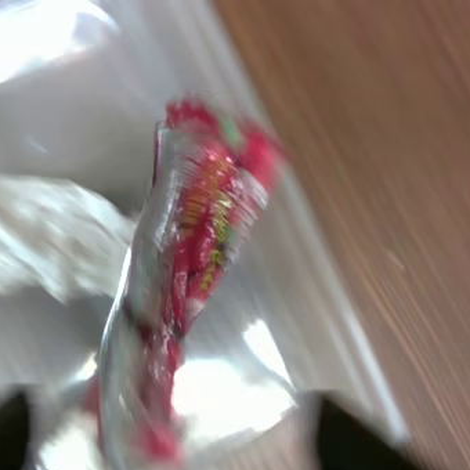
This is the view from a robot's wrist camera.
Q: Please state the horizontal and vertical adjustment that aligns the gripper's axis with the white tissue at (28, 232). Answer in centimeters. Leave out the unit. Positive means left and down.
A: 7.7, 2.4
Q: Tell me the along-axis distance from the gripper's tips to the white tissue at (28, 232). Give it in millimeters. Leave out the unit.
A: 145
